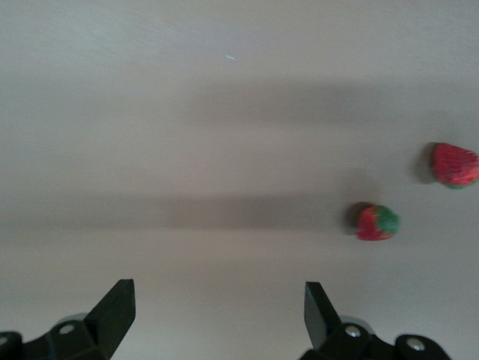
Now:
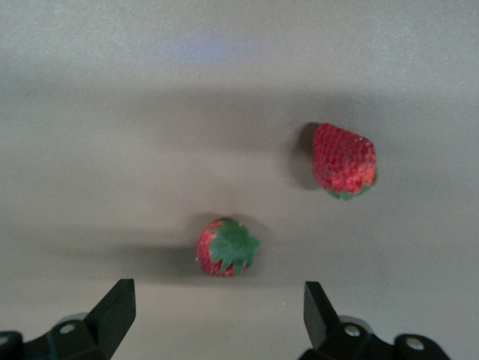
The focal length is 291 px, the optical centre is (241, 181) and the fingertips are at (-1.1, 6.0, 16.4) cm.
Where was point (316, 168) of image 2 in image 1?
[439, 171]
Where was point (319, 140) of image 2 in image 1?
[441, 154]
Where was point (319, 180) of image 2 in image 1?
[440, 178]
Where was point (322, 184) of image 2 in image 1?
[441, 180]
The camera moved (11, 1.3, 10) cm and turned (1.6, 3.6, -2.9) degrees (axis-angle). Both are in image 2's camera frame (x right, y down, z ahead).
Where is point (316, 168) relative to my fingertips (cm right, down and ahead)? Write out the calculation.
Same point in image 1: (439, 171)
Lens distortion: small
Corrected for the turn = (439, 171) rotated by (-1.6, -3.6, 2.9) degrees = (413, 189)
Parallax in x = 413 − 316 = 97 px
Pixels from centre = 413 − 241 = 172 px
Depth = (focal length × move right − pixels from centre × move ahead) / parallax = (291 × 11 − 172 × 10) / 97 = (3201 − 1720) / 97 = 1481 / 97 = 15.3 cm
Right of the camera = (x − centre x) × depth / focal length = (316 − 241) × 15.3 / 291 = 3.9 cm
Down from the camera = (y − centre y) × depth / focal length = (168 − 181) × 15.3 / 291 = -0.7 cm
From the fingertips = (right, down, depth) − fingertips = (3.9, -0.7, 15.3) − (-1.1, 6.0, 16.4) = (5.0, -6.7, -1.1) cm
Between the fingers? no
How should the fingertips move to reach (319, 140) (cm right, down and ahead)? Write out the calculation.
Same point in image 1: (441, 154)
Lens distortion: small
Corrected for the turn = (441, 154) rotated by (-1.6, -3.6, 2.9) degrees = (416, 172)
Parallax in x = 416 − 319 = 97 px
Pixels from centre = 416 − 241 = 175 px
Depth = (focal length × move right − pixels from centre × move ahead) / parallax = (291 × 11 − 175 × 10) / 97 = (3201 − 1750) / 97 = 1451 / 97 = 15.0 cm
Right of the camera = (x − centre x) × depth / focal length = (319 − 241) × 15.0 / 291 = 4.0 cm
Down from the camera = (y − centre y) × depth / focal length = (140 − 181) × 15.0 / 291 = -2.1 cm
From the fingertips = (right, down, depth) − fingertips = (4.0, -2.1, 15.0) − (-1.1, 6.0, 16.4) = (5.1, -8.1, -1.4) cm
Between the fingers? no
